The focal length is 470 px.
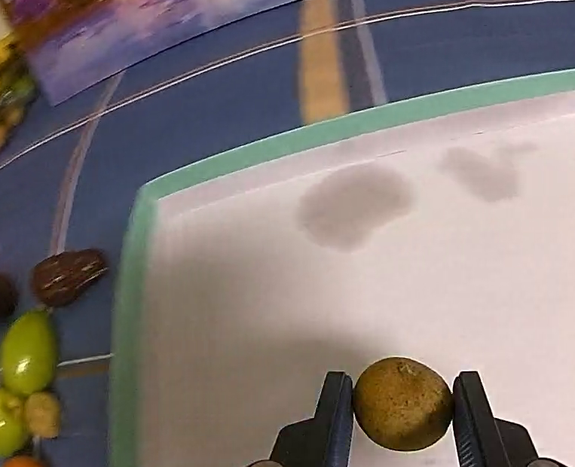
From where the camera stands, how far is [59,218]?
322mm

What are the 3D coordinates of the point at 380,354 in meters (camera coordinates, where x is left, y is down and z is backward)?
(-0.037, 0.050, -0.182)

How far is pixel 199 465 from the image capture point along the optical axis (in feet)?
0.608

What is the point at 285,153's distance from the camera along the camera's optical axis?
0.788ft

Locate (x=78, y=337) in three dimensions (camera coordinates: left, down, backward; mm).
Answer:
(129, 58, -256)

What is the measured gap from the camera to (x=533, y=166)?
20.2 cm

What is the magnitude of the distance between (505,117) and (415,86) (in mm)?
59

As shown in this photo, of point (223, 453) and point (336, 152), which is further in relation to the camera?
point (336, 152)

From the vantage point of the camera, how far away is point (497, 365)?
161mm

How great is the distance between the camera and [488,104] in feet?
0.693

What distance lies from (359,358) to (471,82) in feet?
0.558

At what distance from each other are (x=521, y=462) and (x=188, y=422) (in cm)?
16.3

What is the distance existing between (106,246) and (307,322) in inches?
6.04

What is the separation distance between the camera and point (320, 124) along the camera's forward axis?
22.8cm

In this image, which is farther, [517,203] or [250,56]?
[250,56]

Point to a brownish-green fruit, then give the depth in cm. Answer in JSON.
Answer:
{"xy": [403, 403], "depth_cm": 10.2}

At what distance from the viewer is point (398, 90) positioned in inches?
10.01
